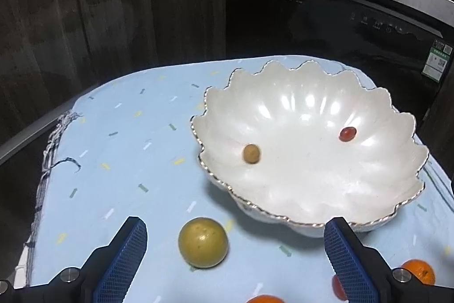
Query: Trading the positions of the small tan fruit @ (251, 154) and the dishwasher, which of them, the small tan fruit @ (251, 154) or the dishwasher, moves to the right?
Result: The small tan fruit.
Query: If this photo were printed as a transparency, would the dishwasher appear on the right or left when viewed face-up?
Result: Right.
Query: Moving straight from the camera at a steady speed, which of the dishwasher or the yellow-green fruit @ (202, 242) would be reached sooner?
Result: The yellow-green fruit.
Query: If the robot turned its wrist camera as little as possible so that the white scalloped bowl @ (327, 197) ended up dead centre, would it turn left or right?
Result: Right.
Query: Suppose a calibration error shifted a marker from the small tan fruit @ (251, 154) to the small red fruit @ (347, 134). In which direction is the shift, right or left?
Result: Right.
